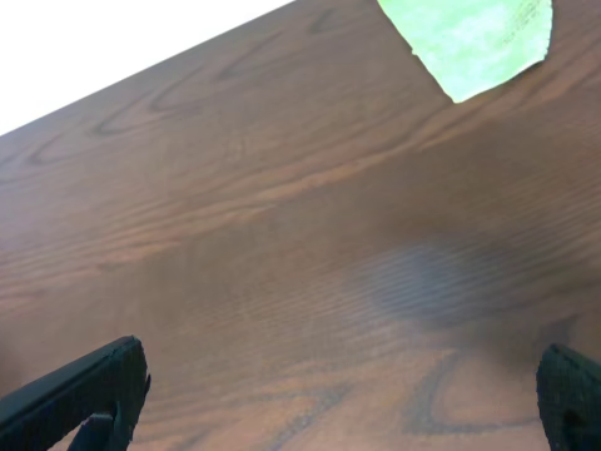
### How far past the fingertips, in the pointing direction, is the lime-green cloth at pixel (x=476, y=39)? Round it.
The lime-green cloth at pixel (x=476, y=39): 38 cm.

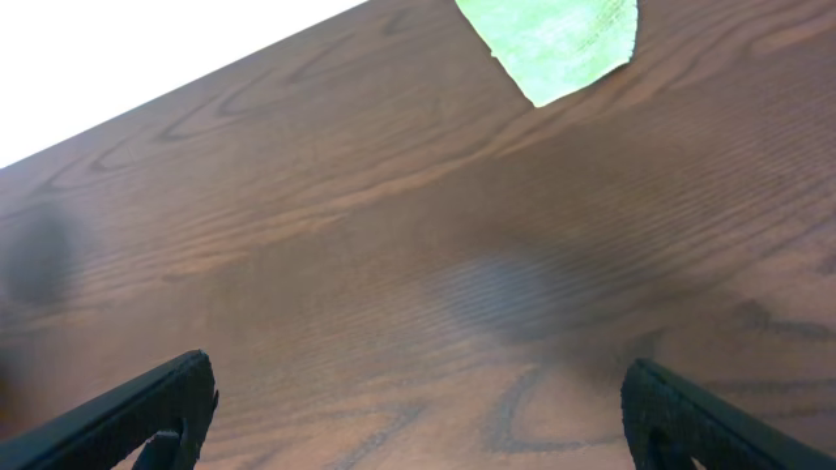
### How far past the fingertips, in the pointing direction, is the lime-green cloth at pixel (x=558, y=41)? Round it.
The lime-green cloth at pixel (x=558, y=41): 38 cm.

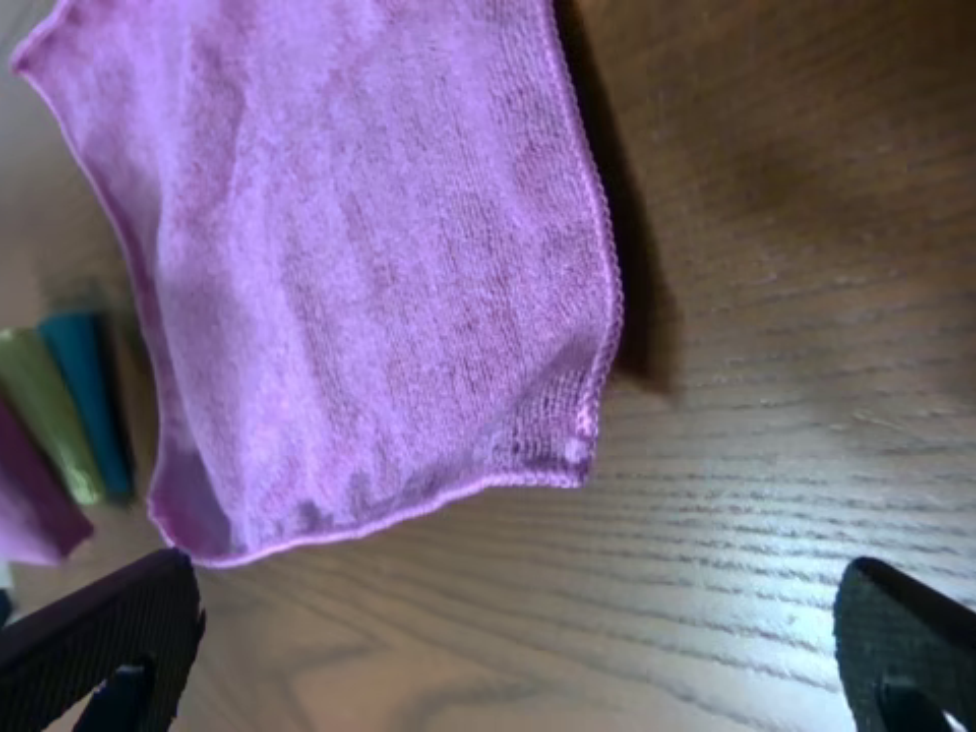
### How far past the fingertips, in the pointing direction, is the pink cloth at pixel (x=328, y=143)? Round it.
The pink cloth at pixel (x=328, y=143): 17 cm.

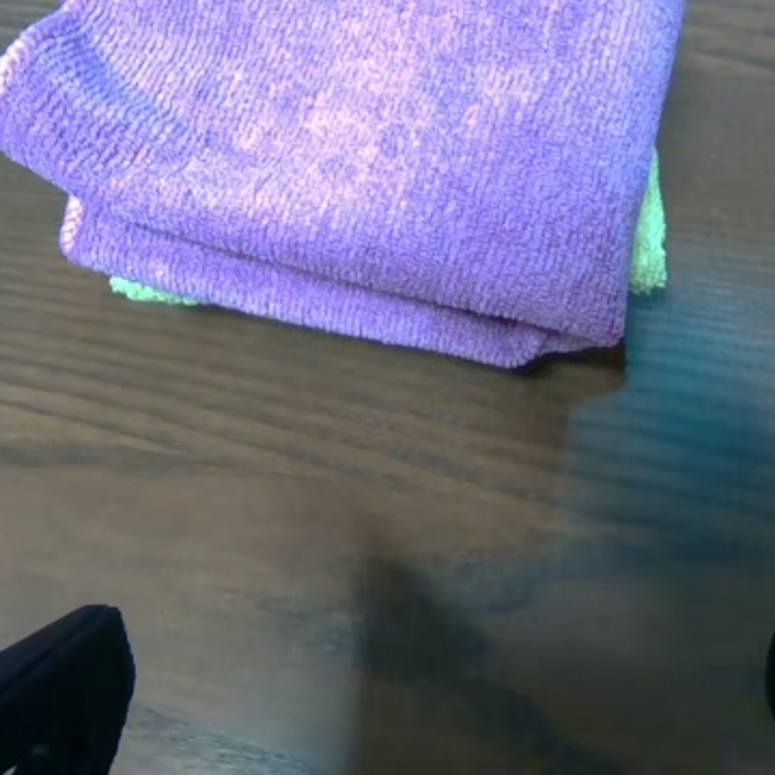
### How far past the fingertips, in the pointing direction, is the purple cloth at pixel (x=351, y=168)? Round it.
The purple cloth at pixel (x=351, y=168): 8 cm.

